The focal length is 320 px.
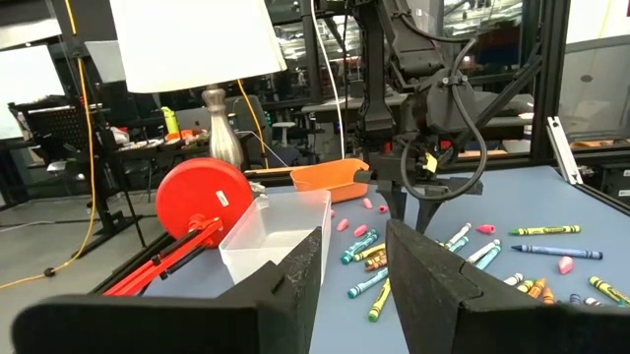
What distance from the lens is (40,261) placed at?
2.523m

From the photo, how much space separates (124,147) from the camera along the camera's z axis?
2.352 m

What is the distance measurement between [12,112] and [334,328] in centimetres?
279.2

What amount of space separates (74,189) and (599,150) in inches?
184.85

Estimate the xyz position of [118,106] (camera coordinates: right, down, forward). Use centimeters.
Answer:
(-203.4, -75.2, 322.8)

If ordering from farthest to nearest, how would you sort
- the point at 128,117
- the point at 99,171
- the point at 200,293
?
the point at 128,117 > the point at 99,171 > the point at 200,293

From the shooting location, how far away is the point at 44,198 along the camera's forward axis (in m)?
3.874

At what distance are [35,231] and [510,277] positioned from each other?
13.616ft

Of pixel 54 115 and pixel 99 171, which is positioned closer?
pixel 54 115

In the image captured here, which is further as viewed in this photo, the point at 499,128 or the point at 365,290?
the point at 499,128

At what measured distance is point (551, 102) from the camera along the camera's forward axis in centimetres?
64.7

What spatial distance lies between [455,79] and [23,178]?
501.4cm

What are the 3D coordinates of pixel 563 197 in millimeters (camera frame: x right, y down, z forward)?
(424, 29, 544)

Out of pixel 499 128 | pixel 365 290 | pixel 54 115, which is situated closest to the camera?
pixel 365 290

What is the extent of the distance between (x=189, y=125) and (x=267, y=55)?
2131mm

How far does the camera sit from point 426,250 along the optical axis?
0.265 ft

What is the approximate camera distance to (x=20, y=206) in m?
3.871

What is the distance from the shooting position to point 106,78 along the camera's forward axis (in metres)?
3.220

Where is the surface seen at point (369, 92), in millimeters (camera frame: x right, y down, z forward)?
(102, -172, 628)

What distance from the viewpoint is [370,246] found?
1.546ft

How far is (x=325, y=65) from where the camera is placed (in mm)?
1192

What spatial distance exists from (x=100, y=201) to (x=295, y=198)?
2.774 metres

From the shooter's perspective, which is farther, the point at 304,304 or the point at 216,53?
the point at 216,53
